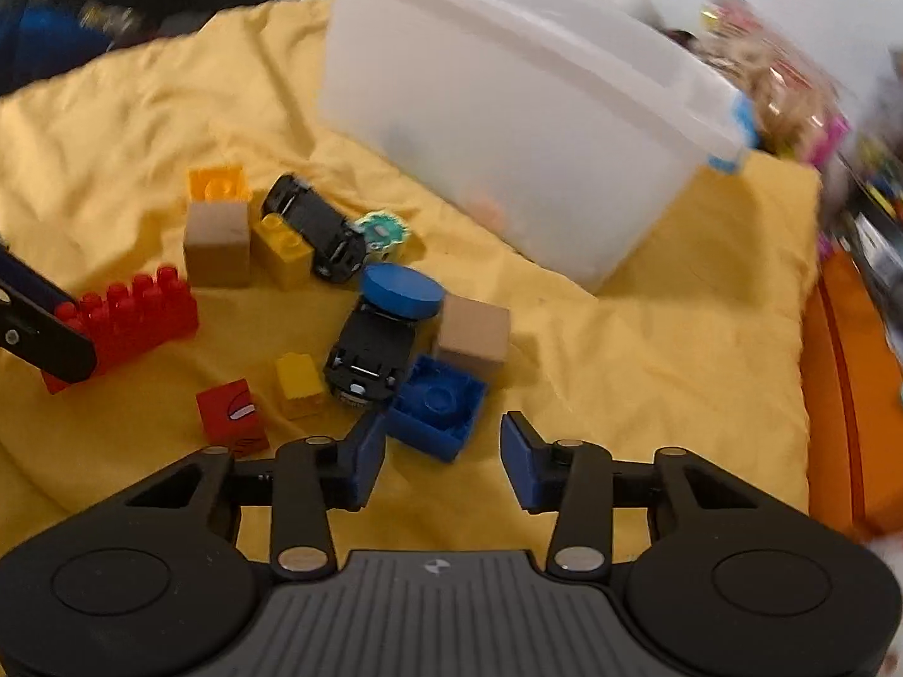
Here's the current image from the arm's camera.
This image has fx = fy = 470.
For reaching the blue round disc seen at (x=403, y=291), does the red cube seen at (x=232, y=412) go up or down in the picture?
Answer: up
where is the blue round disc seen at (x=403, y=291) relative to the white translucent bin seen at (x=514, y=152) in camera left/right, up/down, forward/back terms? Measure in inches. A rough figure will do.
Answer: left: 2; down: 3; back: 2
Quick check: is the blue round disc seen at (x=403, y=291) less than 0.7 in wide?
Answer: No
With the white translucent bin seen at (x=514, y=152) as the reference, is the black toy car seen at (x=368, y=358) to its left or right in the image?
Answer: left
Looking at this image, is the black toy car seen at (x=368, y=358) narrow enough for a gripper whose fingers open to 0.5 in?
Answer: No
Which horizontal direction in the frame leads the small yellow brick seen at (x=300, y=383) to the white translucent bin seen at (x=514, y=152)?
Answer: right
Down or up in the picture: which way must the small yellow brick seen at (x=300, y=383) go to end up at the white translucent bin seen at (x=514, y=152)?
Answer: up
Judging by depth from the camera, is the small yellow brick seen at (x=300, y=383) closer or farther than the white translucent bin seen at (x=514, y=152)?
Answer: closer
